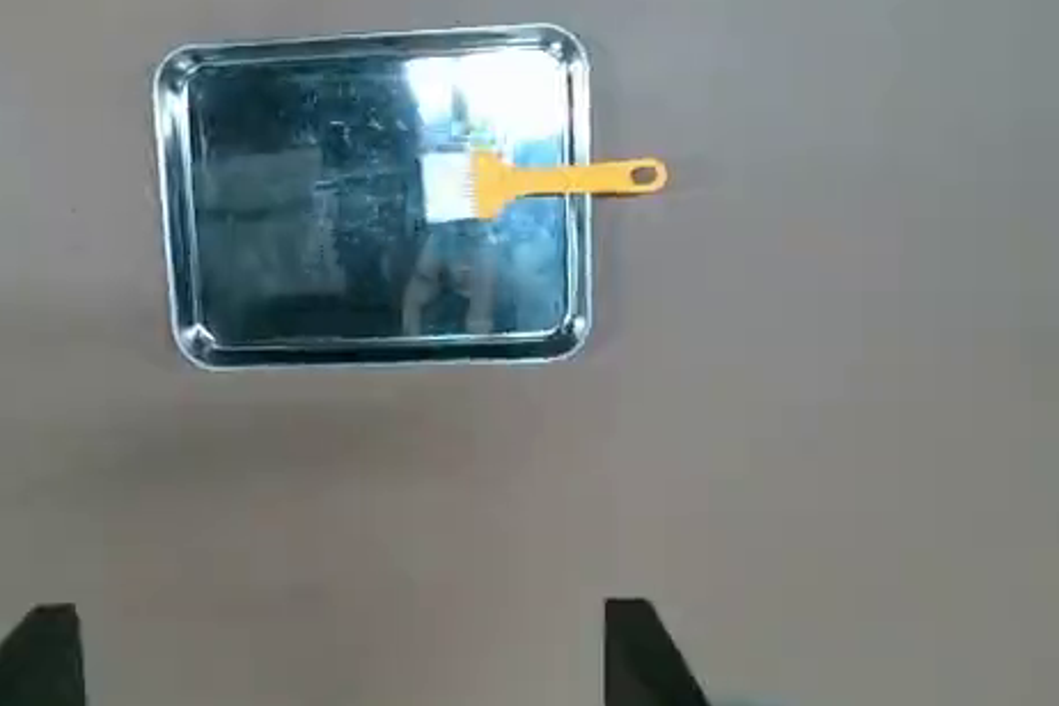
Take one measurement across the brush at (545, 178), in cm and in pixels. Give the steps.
Actual size ≈ 14.6 cm
Edge pixels: (425, 188), (665, 170)
Size in pixels = √((665 - 425)² + (188 - 170)²) = 241 px
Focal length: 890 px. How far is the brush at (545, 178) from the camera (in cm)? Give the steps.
Depth = focal length × actual size / size in pixels = 890 × 14.6 / 241 = 53.9 cm
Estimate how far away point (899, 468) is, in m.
0.56
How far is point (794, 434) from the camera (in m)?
0.56
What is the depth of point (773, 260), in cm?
55.0
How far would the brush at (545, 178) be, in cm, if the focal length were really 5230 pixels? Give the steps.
Depth = focal length × actual size / size in pixels = 5230 × 14.6 / 241 = 316.8 cm
